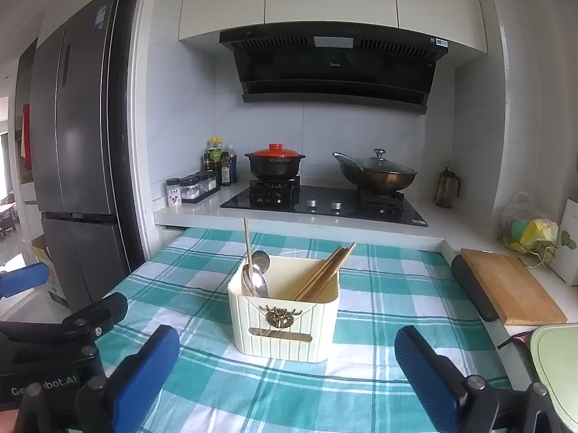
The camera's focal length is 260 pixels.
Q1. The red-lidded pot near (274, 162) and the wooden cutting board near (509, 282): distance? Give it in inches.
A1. The distance is about 34.8 in.

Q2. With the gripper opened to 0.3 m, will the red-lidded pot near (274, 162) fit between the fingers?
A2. Yes.

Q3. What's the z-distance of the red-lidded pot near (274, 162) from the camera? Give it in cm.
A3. I'd say 98.1 cm.

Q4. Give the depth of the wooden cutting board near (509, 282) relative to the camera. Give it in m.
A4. About 0.449 m from the camera.

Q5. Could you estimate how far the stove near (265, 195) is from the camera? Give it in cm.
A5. 103.3 cm, roughly.

